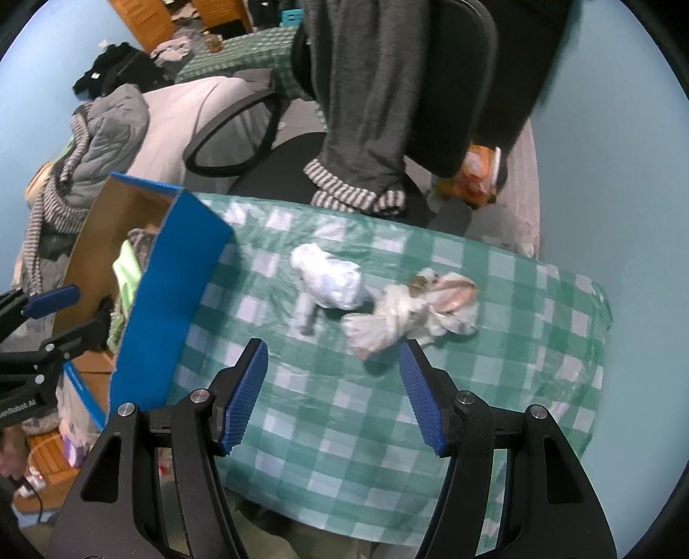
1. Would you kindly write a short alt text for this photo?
An open robotic gripper above a checked tablecloth with crumpled whitish bundles on it.
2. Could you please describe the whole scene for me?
A black gripper with blue-padded fingers is open over a table covered with a green and white checked cloth, where some crumpled, whitish plastic-like bundles are lying. A blue-sided open box stands at the left, and a dark office chair with a grey garment draped over it is behind the table. The room has light blue walls, with clothes and other belongings piled up in the background.
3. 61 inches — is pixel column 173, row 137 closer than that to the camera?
Yes.
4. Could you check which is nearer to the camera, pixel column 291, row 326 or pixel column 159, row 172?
pixel column 291, row 326
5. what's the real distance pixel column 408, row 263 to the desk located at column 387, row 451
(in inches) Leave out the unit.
8.3
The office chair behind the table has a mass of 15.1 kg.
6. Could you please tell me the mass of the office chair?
15.1 kg
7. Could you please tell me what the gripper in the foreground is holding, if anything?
Nothing; its fingers are empty.
